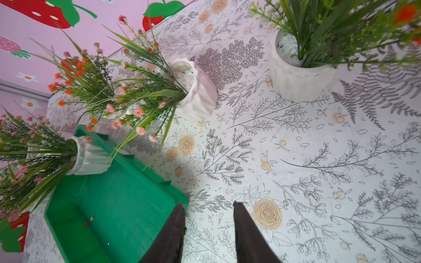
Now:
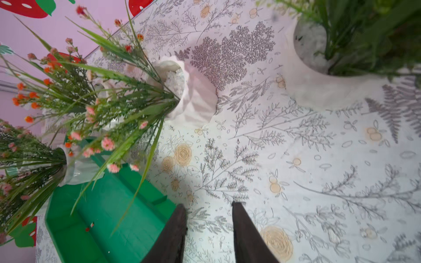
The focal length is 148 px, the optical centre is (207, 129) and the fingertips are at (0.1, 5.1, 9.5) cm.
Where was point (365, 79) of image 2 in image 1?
[323, 68]
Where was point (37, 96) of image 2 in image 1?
[70, 84]
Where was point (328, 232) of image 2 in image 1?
[309, 198]
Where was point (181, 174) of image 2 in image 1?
[184, 161]
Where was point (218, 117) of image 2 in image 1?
[218, 111]
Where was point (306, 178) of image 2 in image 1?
[290, 155]
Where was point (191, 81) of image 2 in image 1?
[199, 77]
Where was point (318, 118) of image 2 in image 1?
[298, 108]
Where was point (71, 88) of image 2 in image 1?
[95, 82]
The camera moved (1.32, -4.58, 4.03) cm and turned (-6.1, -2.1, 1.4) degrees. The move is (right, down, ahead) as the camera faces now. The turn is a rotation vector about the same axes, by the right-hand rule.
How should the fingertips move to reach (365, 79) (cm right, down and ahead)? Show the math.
In image 1: (323, 68)
Lens distortion: small, but non-square pixels can throw off triangulation
Estimated depth ≈ 10.4 cm
Right of the camera ≈ 11.1 cm
Down from the camera ≈ -3.3 cm
From the fingertips = (right, down, depth) − fingertips = (11.1, -3.3, 10.4) − (0.1, 5.1, 9.5) = (11.0, -8.4, 0.9) cm
Would the fingertips close on that exact spot? no
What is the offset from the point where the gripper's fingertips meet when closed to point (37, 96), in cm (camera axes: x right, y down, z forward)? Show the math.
In image 1: (70, 84)
Lens distortion: small
Without the rotation = (70, 84) rotated by (6.1, 2.1, -1.4) degrees = (74, 71)
Parallax in x = 74 − 37 = 37 px
Pixels from centre = 74 − 207 = -133 px
Depth = (focal length × move right − pixels from centre × move ahead) ÷ parallax = (148 × 1.32 − (-133) × 4.03) ÷ 37 = (195.36 − (-535.99)) ÷ 37 = 731.35 ÷ 37 = 19.8 cm
Right of the camera ≈ -23.0 cm
Down from the camera ≈ -4.0 cm
From the fingertips = (right, down, depth) − fingertips = (-23.0, -4.0, 19.8) − (0.1, 5.1, 9.5) = (-23.1, -9.1, 10.3) cm
Would the fingertips close on that exact spot? no
